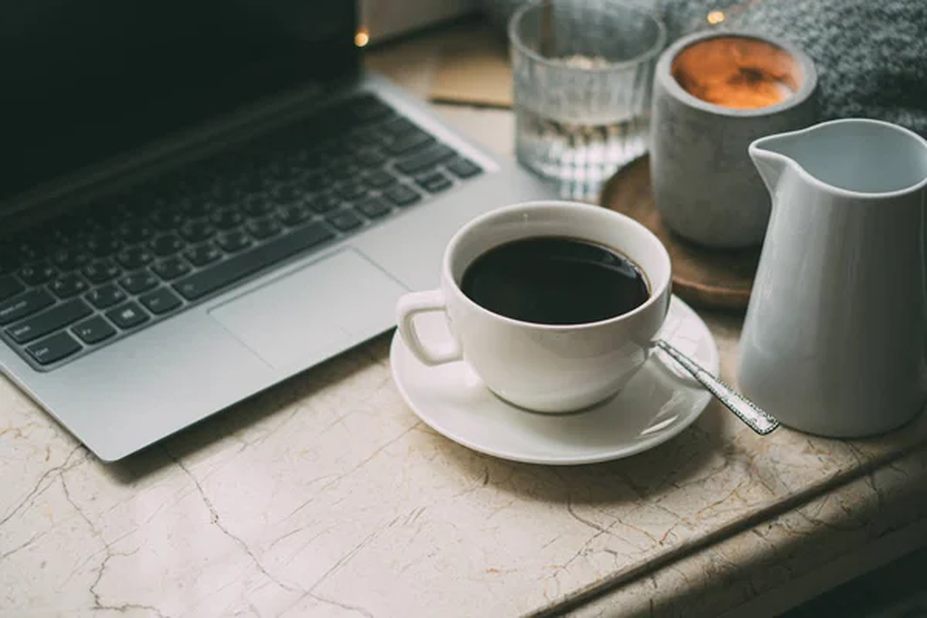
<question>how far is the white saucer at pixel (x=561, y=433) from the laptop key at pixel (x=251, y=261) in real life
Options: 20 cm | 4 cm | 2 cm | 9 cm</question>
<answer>20 cm</answer>
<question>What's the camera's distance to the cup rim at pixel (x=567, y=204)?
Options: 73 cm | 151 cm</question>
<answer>73 cm</answer>
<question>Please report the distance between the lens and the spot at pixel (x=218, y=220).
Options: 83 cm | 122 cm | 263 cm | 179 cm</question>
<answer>83 cm</answer>
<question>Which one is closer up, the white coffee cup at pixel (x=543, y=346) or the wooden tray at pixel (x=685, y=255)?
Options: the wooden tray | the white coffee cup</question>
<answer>the white coffee cup</answer>
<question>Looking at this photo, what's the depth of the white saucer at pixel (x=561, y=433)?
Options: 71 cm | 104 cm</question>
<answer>71 cm</answer>
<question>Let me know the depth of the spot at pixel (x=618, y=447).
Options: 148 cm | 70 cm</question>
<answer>70 cm</answer>
